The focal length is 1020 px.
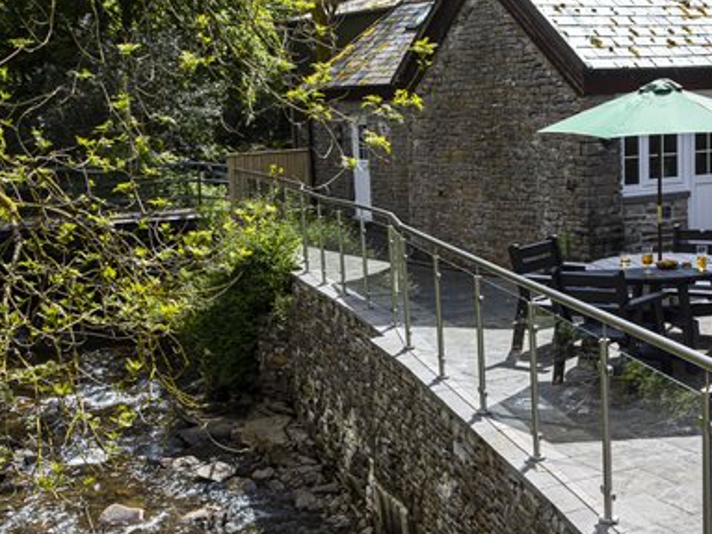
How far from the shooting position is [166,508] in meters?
13.4

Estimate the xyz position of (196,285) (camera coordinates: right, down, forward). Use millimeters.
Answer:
(-2456, 287, 15968)

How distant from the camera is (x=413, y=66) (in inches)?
708

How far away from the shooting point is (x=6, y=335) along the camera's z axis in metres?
6.93

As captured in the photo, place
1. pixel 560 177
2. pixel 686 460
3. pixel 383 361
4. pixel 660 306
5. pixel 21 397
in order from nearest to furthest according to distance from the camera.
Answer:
1. pixel 686 460
2. pixel 660 306
3. pixel 383 361
4. pixel 560 177
5. pixel 21 397

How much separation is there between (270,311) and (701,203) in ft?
22.9

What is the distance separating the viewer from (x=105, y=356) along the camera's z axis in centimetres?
2023

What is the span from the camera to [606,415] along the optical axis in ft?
19.6

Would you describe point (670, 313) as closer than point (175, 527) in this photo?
Yes

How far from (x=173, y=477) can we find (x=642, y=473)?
9.84m

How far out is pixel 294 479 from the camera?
46.3ft

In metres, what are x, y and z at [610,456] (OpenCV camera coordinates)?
(1.52, 1.13, 6.01)

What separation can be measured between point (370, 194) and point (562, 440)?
14.8 m

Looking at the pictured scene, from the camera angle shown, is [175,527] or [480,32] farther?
[480,32]

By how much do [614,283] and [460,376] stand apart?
1.68 metres

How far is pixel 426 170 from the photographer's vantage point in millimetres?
18027

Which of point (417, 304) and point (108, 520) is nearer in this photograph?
point (417, 304)

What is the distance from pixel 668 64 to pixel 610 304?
5.15 metres

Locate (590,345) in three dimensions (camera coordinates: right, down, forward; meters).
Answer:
(1.43, 0.48, 6.17)

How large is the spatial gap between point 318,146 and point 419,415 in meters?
14.2

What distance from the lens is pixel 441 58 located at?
1710 cm

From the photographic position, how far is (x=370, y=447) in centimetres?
1230

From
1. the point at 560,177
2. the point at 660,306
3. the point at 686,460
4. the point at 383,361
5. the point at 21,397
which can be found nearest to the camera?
the point at 686,460
